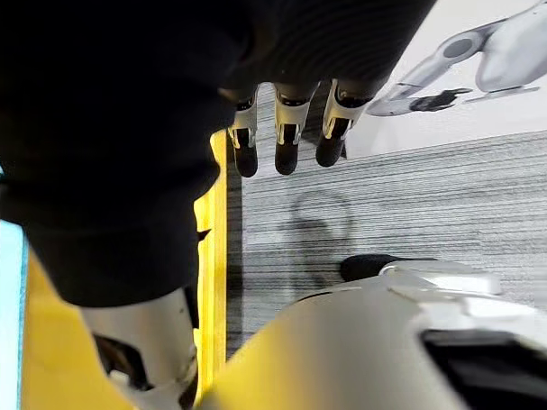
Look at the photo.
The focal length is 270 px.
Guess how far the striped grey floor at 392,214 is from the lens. roughly 21.1in
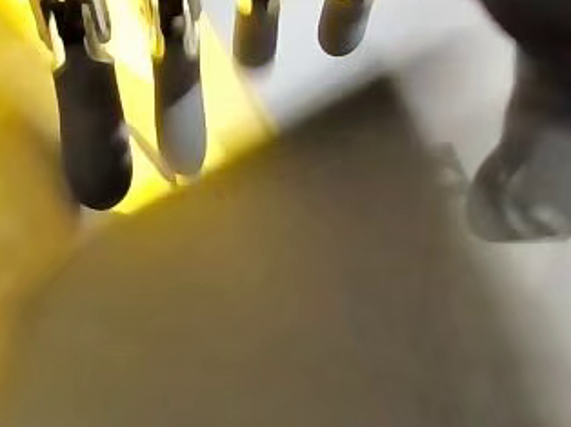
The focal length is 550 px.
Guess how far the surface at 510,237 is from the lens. roughly 4.9in
